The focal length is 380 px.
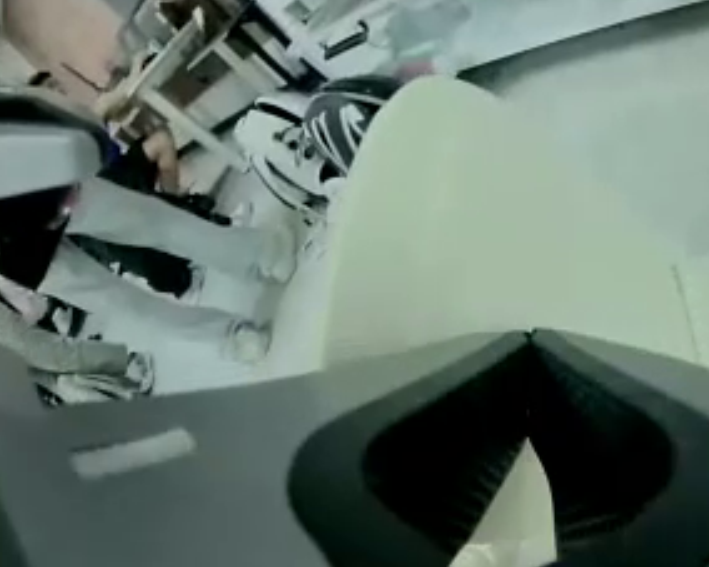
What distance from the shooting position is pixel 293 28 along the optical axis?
3.479 ft

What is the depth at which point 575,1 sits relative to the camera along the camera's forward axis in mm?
610

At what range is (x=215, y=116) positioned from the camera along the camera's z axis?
10.852 feet

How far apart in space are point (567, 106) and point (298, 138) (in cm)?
78.5

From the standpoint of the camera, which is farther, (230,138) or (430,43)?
(230,138)

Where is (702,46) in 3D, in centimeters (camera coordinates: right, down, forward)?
(78.6, -52.7, 49.3)

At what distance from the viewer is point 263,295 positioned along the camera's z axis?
1539 mm

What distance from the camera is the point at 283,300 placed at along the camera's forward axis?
4.732 ft

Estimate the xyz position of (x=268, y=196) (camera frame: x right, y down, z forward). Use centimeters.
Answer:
(-44.1, -41.1, 198.8)

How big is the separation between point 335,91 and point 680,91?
2.710 ft

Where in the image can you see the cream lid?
(453, 238)

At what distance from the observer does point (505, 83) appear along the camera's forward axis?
0.984 metres

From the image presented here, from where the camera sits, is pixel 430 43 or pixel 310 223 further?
pixel 310 223

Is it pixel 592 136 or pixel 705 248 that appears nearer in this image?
pixel 705 248

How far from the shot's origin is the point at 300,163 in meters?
1.152

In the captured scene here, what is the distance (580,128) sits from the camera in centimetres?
72.7

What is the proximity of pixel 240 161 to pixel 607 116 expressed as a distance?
2251 mm

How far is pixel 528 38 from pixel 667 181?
53.7 centimetres
